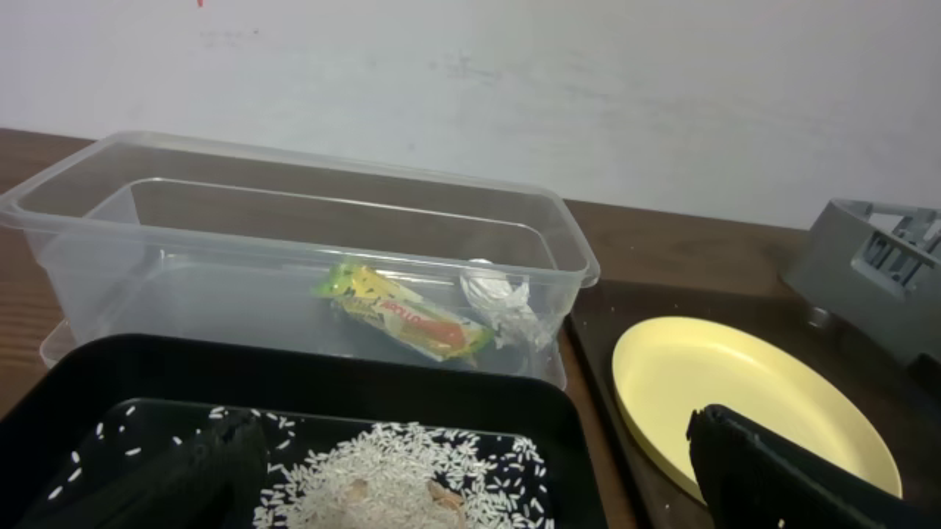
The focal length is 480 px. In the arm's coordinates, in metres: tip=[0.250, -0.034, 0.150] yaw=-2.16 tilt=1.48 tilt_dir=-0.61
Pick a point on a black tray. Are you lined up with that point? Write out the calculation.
Black tray: pixel (144, 372)
Going straight down, the gripper lands: below the picture
Offset right in the picture ≈ -0.154 m
Offset up in the picture ≈ 0.127 m
Picture right, in the arm's axes = (cos(yaw), sin(yaw)) = (cos(-2.16), sin(-2.16)) = (-0.556, -0.831)
Picture up, in the arm's axes = (-sin(yaw), cos(yaw)) = (0.831, -0.556)
Move = offset right * picture right + offset up * picture up = -0.154 * (-0.556, -0.831) + 0.127 * (0.831, -0.556) = (0.191, 0.057) m
Goal = tip + move = (0.250, -0.034) + (0.191, 0.057) = (0.441, 0.023) m
Distance to move = sqrt(0.191^2 + 0.057^2) = 0.199 m
Lined up (within 0.02 m)? 0.199 >= 0.02, so no
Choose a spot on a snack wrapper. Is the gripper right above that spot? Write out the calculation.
Snack wrapper: pixel (443, 335)
Going straight down, the gripper lands: below the picture
Offset right in the picture ≈ 0.005 m
Offset up in the picture ≈ 0.161 m
Picture right, in the arm's axes = (cos(yaw), sin(yaw)) = (cos(-2.16), sin(-2.16)) = (-0.556, -0.831)
Picture up, in the arm's axes = (-sin(yaw), cos(yaw)) = (0.831, -0.556)
Move = offset right * picture right + offset up * picture up = 0.005 * (-0.556, -0.831) + 0.161 * (0.831, -0.556) = (0.131, -0.094) m
Goal = tip + move = (0.250, -0.034) + (0.131, -0.094) = (0.381, -0.128) m
Distance to move = sqrt(0.131^2 + (-0.094)^2) = 0.161 m
Lined up (within 0.02 m)? 0.161 >= 0.02, so no
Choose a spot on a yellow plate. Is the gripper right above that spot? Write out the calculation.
Yellow plate: pixel (691, 365)
Going straight down, the gripper lands: below the picture
Offset right in the picture ≈ 0.209 m
Offset up in the picture ≈ 0.219 m
Picture right, in the arm's axes = (cos(yaw), sin(yaw)) = (cos(-2.16), sin(-2.16)) = (-0.556, -0.831)
Picture up, in the arm's axes = (-sin(yaw), cos(yaw)) = (0.831, -0.556)
Move = offset right * picture right + offset up * picture up = 0.209 * (-0.556, -0.831) + 0.219 * (0.831, -0.556) = (0.066, -0.295) m
Goal = tip + move = (0.250, -0.034) + (0.066, -0.295) = (0.316, -0.329) m
Distance to move = sqrt(0.066^2 + (-0.295)^2) = 0.302 m
Lined up (within 0.02 m)? 0.302 >= 0.02, so no
